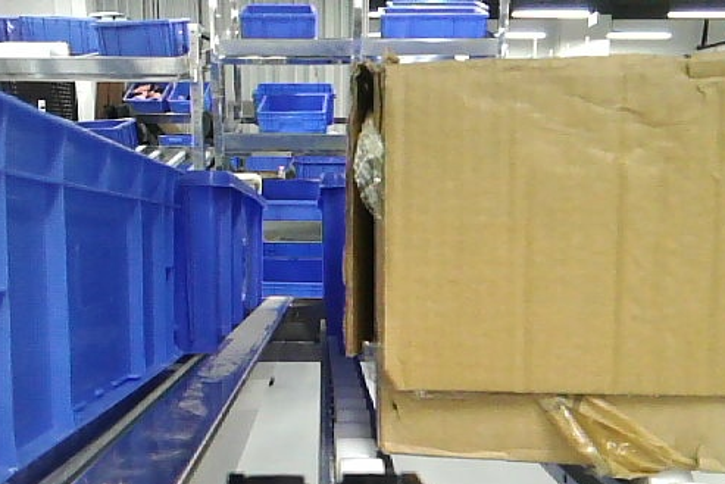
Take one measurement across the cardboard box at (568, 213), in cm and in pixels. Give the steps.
Real size: about 18.5 cm
Edges: (568, 59), (568, 462)
Size in the image = 462 - 59 = 403 px
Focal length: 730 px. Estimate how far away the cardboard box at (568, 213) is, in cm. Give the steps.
Depth = focal length * real size / size in the image = 730 * 18.5 / 403 = 33.5 cm
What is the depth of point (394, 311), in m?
0.348
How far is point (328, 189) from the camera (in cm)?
67.9
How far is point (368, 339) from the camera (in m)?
0.390
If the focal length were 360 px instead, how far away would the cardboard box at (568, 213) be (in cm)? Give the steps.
Depth = focal length * real size / size in the image = 360 * 18.5 / 403 = 16.5 cm
